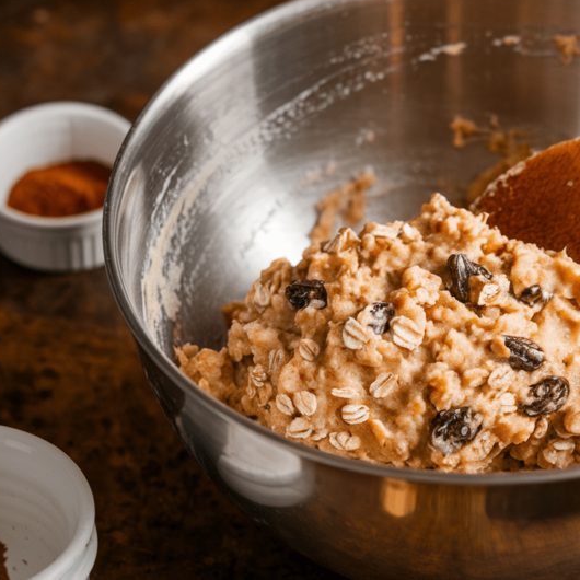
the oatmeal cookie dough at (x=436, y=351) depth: 504 millimetres.
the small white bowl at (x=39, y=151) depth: 668 millimetres.
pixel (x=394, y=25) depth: 600 millimetres.
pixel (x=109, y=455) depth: 572 millimetres.
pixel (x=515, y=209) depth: 571 millimetres.
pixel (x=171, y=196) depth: 559 millimetres.
